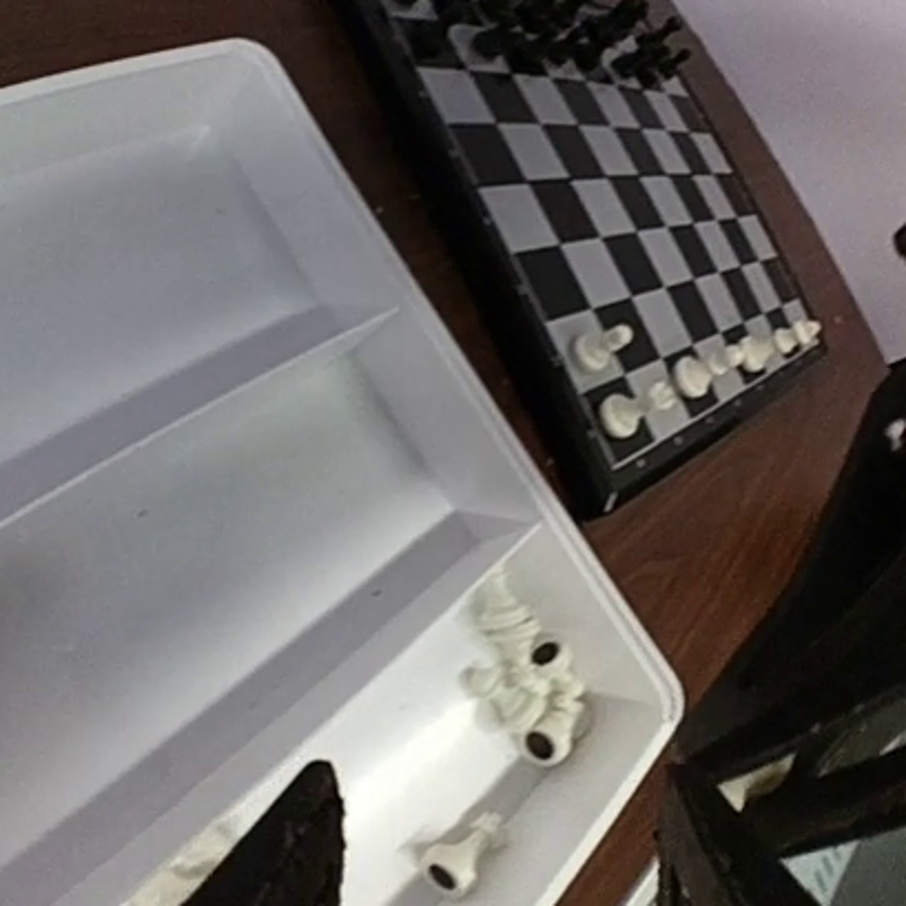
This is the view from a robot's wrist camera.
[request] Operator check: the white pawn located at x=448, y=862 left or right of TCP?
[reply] left
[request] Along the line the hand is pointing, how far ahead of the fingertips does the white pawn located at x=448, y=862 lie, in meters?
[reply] 0.056 meters
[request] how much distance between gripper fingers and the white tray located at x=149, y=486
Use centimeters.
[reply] 14.0 centimeters
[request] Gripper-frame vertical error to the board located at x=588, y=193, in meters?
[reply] up by 0.040 meters
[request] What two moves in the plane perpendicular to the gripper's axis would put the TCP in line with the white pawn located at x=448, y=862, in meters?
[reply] left by 0.015 meters / down by 0.111 meters
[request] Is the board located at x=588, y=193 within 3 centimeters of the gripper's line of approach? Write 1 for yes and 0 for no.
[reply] 0
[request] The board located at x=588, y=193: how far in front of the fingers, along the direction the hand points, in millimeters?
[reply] 298 millimeters
